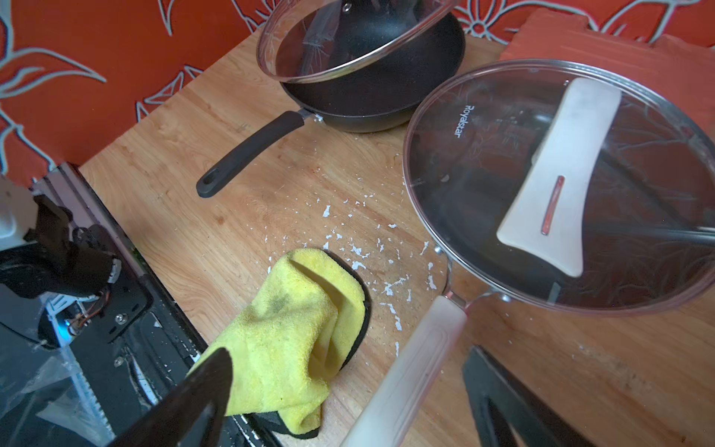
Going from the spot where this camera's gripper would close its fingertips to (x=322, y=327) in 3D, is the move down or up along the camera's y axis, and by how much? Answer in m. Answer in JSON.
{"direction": "down", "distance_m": 0.061}

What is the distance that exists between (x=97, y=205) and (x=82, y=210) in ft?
0.083

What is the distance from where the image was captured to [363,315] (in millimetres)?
309

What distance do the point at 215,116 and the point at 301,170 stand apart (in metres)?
0.248

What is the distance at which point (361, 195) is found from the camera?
1.300ft

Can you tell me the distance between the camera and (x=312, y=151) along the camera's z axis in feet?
1.472

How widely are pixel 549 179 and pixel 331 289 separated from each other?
255 millimetres

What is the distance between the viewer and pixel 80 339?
0.347m

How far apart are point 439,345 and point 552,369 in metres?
0.170

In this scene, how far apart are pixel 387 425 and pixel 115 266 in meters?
0.434

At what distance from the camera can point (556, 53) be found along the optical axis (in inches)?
15.69

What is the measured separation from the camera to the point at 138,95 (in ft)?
1.853

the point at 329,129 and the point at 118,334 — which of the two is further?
the point at 329,129

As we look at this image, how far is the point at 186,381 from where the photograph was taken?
7.6 centimetres

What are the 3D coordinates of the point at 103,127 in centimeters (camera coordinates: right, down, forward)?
(-53.7, -18.3, 54.3)

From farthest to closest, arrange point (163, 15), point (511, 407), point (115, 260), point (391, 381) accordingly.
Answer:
point (163, 15) → point (115, 260) → point (391, 381) → point (511, 407)

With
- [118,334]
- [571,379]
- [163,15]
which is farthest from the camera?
[163,15]

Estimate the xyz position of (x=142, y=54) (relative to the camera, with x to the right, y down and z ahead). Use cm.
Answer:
(-44.7, -32.8, 53.7)

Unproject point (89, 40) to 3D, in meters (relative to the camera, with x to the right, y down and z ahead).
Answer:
(-0.491, -0.312, 0.469)

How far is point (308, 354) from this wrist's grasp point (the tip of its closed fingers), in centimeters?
16.1

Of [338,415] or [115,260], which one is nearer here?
[338,415]

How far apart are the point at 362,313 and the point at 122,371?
1.042 feet

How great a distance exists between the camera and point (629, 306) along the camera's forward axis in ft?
0.689

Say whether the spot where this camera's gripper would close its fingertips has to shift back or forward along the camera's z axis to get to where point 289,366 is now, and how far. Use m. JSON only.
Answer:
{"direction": "forward", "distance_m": 0.141}

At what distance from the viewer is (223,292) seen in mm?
353

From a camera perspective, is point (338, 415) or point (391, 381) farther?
point (338, 415)

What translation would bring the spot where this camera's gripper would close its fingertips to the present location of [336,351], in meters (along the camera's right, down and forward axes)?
(-0.016, 0.097, 0.200)
